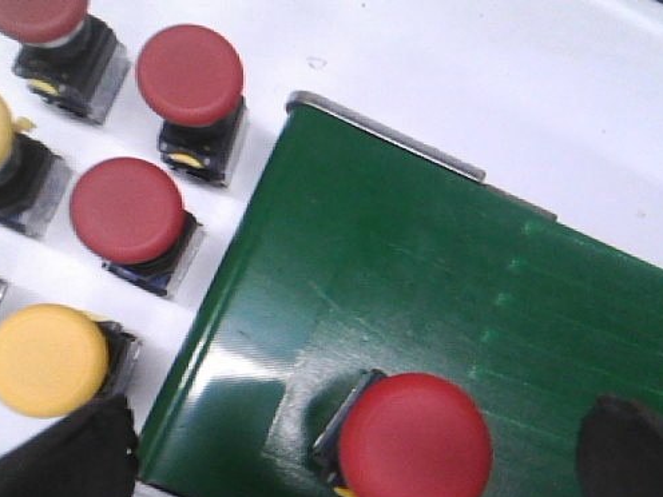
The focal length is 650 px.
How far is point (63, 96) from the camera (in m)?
0.269
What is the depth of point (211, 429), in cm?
22.4
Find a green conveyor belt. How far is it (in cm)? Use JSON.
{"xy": [373, 257], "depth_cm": 24.2}
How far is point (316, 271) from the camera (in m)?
0.238
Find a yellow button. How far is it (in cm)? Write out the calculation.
Position in the image: (46, 354)
Edge pixels: (46, 305), (46, 416)
Size in the image = 416 - 305 = 111 px
True size: about 3.6 cm
Depth = focal length * true size / size in the image = 650 * 3.6 / 111 = 21.1 cm
